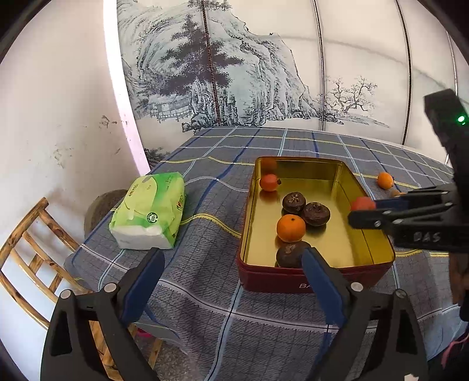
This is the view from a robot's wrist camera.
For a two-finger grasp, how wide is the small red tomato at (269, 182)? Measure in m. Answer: About 0.034 m across.
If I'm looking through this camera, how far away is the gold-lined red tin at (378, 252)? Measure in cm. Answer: The gold-lined red tin at (378, 252) sits about 16.2 cm away.
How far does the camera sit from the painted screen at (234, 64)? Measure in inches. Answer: The camera is 24.8 in from the painted screen at (234, 64).
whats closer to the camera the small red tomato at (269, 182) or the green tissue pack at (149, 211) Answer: It's the green tissue pack.
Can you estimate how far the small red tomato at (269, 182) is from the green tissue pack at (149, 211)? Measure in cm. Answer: About 19.9 cm, straight-line.
